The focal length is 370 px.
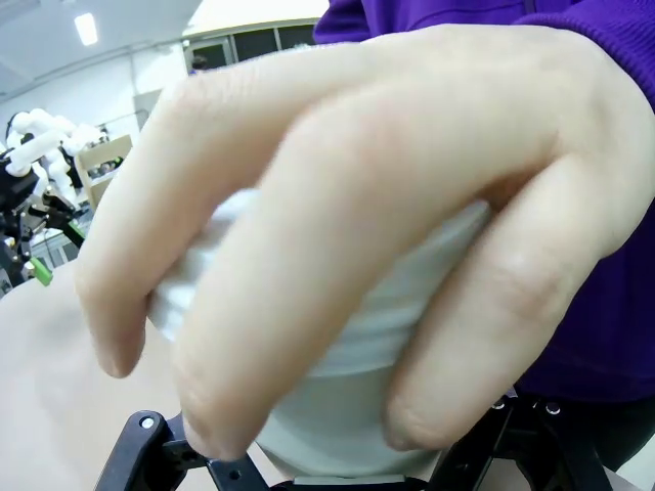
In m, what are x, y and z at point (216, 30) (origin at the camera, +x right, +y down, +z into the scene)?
(-1.843, -3.698, 5.185)

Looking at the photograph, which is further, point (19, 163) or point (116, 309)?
point (19, 163)

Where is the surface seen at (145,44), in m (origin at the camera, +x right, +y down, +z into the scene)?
(-2.910, -3.347, 4.778)

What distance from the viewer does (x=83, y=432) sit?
0.842 ft

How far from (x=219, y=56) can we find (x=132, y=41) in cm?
150.9

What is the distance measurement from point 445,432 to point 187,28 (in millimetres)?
6399

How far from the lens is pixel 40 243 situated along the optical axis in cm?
159.3

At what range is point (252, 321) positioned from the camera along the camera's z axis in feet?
0.169

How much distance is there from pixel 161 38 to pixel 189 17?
892mm

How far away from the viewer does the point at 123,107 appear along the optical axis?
4.922m

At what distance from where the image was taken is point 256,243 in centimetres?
5.1

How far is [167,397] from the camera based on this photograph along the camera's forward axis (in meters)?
0.292

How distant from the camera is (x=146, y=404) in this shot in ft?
0.937

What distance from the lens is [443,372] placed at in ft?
0.187

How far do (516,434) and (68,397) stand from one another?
404 millimetres

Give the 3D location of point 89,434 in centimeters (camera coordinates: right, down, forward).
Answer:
(-21.2, 16.0, 25.4)

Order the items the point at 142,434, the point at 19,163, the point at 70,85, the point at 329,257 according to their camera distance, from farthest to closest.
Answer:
the point at 70,85 > the point at 19,163 > the point at 142,434 > the point at 329,257

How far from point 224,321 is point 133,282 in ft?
0.087

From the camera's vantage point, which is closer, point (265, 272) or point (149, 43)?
point (265, 272)

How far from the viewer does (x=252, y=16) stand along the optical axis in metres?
5.134

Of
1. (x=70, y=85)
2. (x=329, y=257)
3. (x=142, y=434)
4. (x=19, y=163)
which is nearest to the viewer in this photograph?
(x=329, y=257)

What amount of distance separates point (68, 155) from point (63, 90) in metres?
3.613

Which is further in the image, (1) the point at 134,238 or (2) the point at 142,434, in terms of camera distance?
(2) the point at 142,434
